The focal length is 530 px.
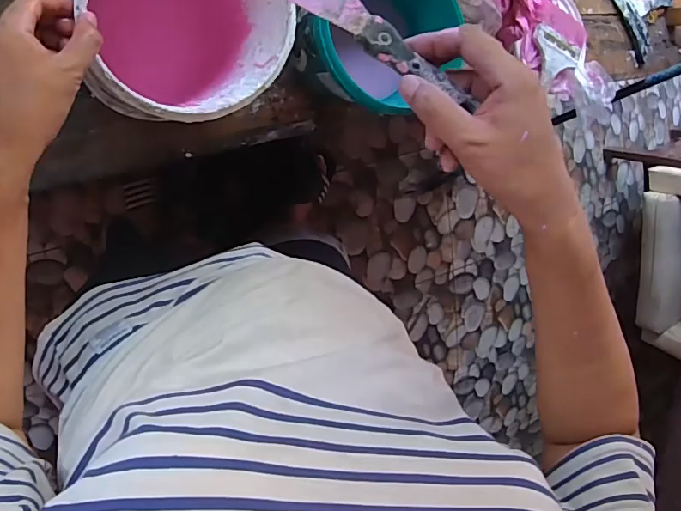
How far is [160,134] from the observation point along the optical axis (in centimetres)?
55.5

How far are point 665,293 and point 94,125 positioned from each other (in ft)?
6.101

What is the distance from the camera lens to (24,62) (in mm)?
268

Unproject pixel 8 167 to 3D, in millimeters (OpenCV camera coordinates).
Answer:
(-202, -53, 275)

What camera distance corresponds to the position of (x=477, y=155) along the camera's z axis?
30.1cm

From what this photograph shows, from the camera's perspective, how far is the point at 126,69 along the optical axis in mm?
524

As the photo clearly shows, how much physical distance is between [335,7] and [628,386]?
0.358 metres

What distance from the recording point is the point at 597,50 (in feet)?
2.712

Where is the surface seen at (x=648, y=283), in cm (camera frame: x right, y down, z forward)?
(114.3, 12.2, 168.0)

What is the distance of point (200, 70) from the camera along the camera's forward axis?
1.719ft

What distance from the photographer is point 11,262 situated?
0.304 metres

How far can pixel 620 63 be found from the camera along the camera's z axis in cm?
85.9

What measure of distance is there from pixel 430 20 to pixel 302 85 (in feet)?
0.575

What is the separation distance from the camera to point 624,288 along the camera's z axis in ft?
7.027

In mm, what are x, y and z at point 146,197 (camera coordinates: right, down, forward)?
(-458, -138, 1191)
